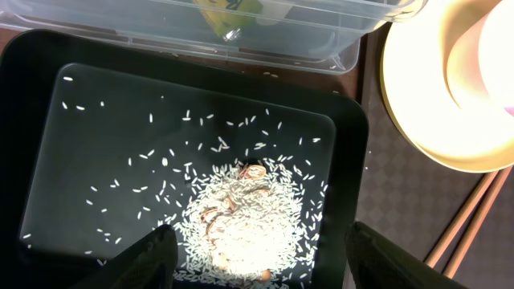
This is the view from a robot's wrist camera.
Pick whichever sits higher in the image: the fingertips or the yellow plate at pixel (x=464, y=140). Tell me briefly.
In the image, the yellow plate at pixel (x=464, y=140) appears higher than the fingertips.

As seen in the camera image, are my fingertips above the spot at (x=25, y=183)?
No.

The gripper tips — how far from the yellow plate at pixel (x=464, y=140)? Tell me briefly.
About 10.6 in straight-line.

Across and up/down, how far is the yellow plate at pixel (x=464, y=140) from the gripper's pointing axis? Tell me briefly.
You'd move 8.2 in to the right and 1.5 in down.

